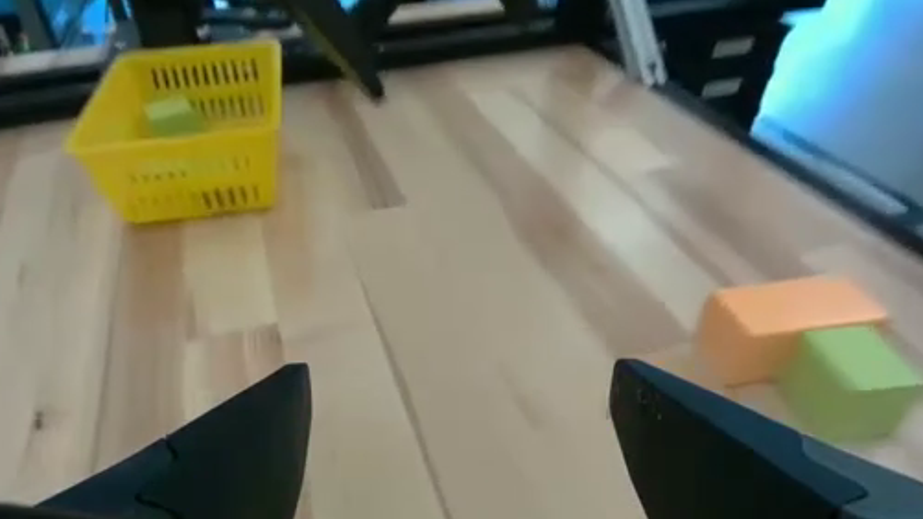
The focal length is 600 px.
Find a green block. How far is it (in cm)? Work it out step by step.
Location: (852, 387)
Opposite edges: (802, 338), (893, 432)
Size in pixels = √((893 - 802)² + (432 - 338)²) = 131 px
Physical size ≈ 4.7 cm
Depth = focal length · physical size / size in pixels = 600 · 4.7 / 131 = 21.5 cm
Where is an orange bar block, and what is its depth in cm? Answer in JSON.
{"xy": [754, 319], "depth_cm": 23.2}
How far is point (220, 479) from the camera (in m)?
0.07
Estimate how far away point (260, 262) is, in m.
0.32
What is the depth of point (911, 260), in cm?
30.3
